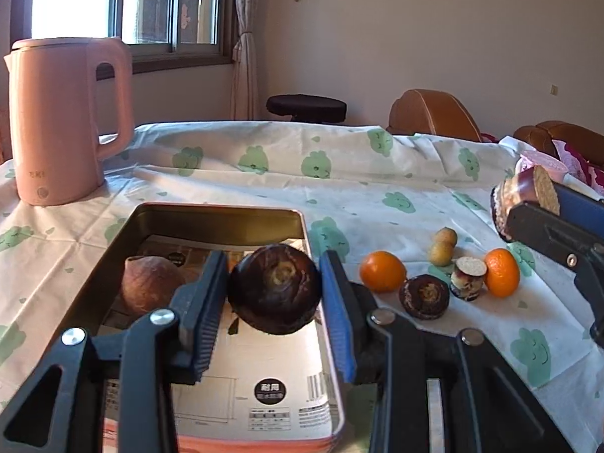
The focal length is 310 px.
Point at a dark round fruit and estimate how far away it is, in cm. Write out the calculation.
Position in the image: (275, 285)
Edges: (232, 270), (316, 305)
Size in pixels = √((316 - 232)² + (305 - 270)²) = 91 px
True size ≈ 3.5 cm
Distance = focal length · true size / size in pixels = 310 · 3.5 / 91 = 11.9 cm
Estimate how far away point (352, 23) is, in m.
2.214
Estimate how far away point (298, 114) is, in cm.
209.8
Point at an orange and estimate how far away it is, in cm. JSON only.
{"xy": [501, 278], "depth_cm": 20.1}
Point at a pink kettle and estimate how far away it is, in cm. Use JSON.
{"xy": [59, 155], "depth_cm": 31.6}
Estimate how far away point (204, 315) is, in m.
0.081
